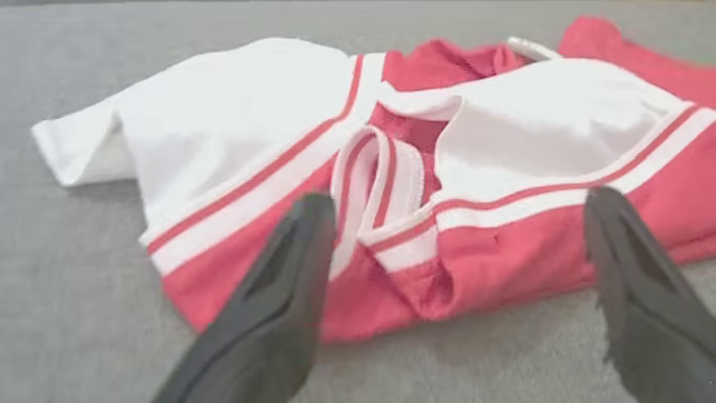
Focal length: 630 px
Find the depth of the surface at (564, 301). I need it in centimeters. Digits only.
23.3
In this picture, how far from the camera is the garment at (534, 204), in centimeters? Digits only.
23.0
In the actual world, the surface at (141, 150) is how far from the surface at (411, 194), in centimeters? Digits only.
9.4
Can you tell how far the surface at (706, 114) is from the camera, in centimeters? Digits only.
26.9
Please determine whether the surface at (5, 102) is closer to the camera than the surface at (662, 310).
no
What is the depth value of the surface at (460, 401), in centimeters? Digits only.
20.8
Estimate the distance between the camera and the surface at (411, 194). I need it in centimeters. Digits only.
22.8
